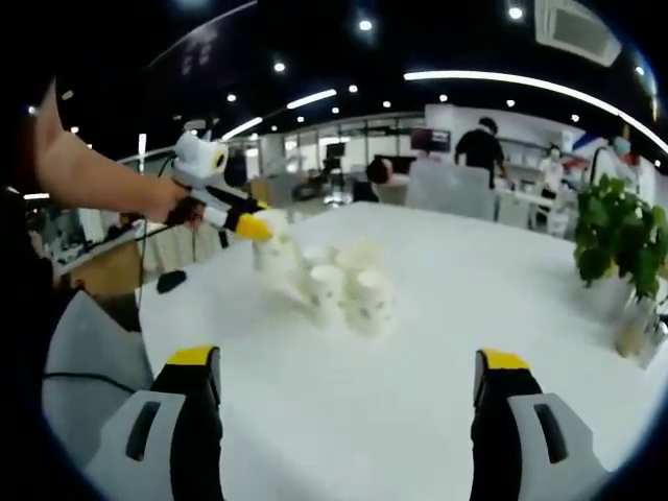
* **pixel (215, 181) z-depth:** 11.2 in
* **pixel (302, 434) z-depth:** 6.7 in
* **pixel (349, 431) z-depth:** 6.9 in
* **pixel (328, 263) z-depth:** 15.1 in
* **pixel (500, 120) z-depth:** 123.0 in
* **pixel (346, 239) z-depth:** 27.8 in
